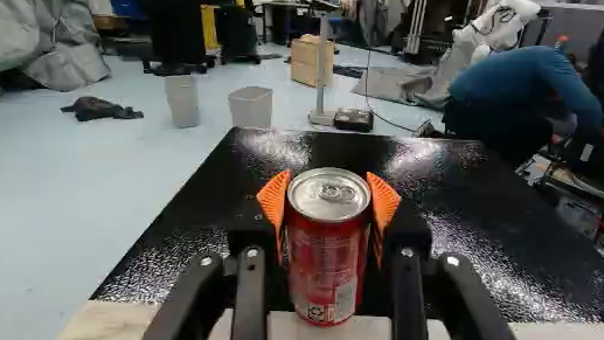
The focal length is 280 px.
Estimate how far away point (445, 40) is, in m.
5.177
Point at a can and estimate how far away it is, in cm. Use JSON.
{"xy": [327, 198], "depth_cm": 18.8}
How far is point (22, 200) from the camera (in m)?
1.388
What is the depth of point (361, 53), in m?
6.823
